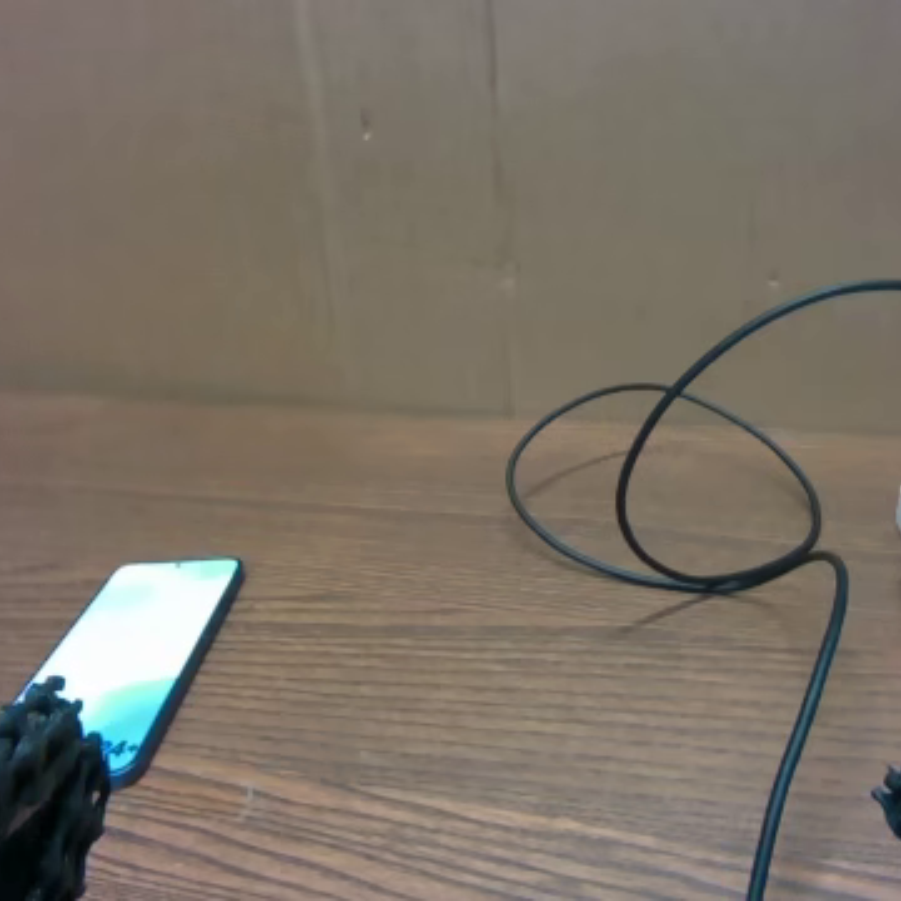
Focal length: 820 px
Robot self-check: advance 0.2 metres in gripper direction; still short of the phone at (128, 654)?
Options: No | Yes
Yes
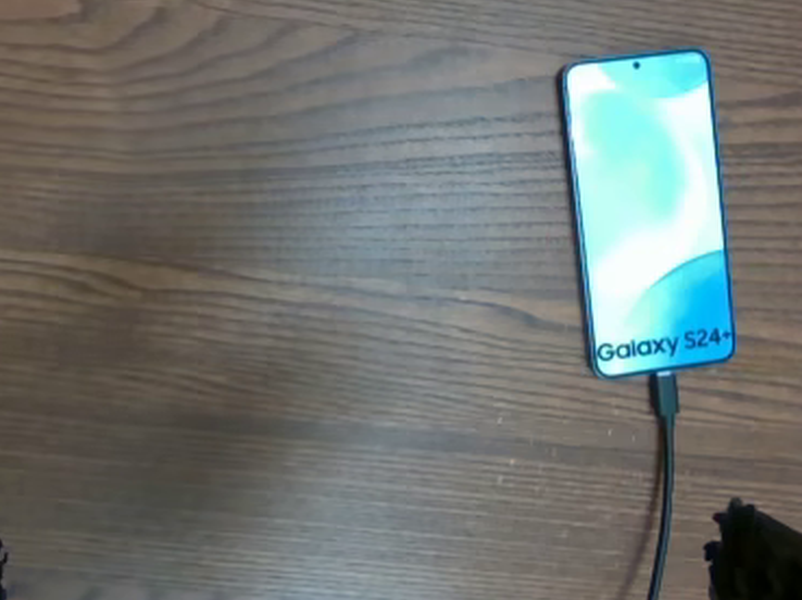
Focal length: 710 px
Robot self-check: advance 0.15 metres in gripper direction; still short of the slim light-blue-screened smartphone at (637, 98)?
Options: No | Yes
Yes
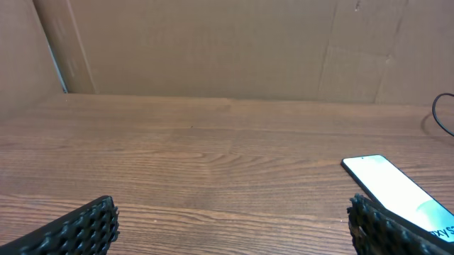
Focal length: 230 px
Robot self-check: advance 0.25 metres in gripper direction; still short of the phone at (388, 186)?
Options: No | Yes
No
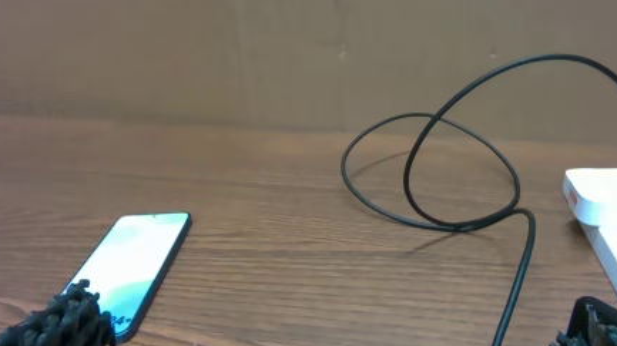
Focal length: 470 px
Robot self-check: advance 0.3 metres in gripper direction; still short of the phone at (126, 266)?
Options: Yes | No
No
